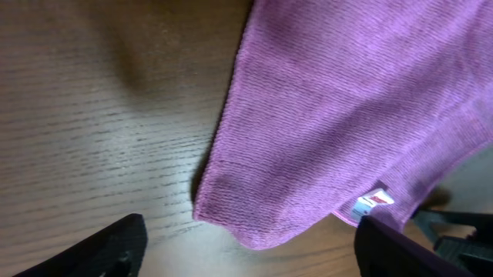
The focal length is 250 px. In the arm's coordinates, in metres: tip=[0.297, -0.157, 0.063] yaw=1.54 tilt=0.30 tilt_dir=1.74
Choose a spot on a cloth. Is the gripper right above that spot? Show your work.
Cloth: at (358, 112)
Where the gripper would land: (214, 149)
Offset right in the picture ≈ 0.104 m
Offset up in the picture ≈ 0.017 m
Picture right, in the arm's axes = (cos(yaw), sin(yaw)) = (cos(1.54), sin(1.54)) = (0.031, 1.000)
Picture up, in the arm's axes = (-sin(yaw), cos(yaw)) = (-1.000, 0.031)
Move = offset right · picture right + offset up · picture up = 0.104 · (0.031, 1.000) + 0.017 · (-1.000, 0.031) = (-0.014, 0.105) m
New position = tip + move = (0.297, -0.157) + (-0.014, 0.105) = (0.283, -0.052) m
Length of the move = √((-0.014)² + 0.105²) = 0.106 m
Lined up (within 0.02 m)? 0.106 ≥ 0.02, so no
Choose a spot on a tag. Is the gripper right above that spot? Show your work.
Tag: at (377, 197)
Where the gripper would land: (214, 149)
Offset right in the picture ≈ 0.141 m
Offset up in the picture ≈ -0.063 m
Picture right, in the arm's axes = (cos(yaw), sin(yaw)) = (cos(1.54), sin(1.54)) = (0.031, 1.000)
Picture up, in the arm's axes = (-sin(yaw), cos(yaw)) = (-1.000, 0.031)
Move = offset right · picture right + offset up · picture up = 0.141 · (0.031, 1.000) + (-0.063) · (-1.000, 0.031) = (0.067, 0.139) m
New position = tip + move = (0.297, -0.157) + (0.067, 0.139) = (0.364, -0.018) m
Length of the move = √(0.067² + 0.139²) = 0.154 m
Lined up (within 0.02 m)? 0.154 ≥ 0.02, so no
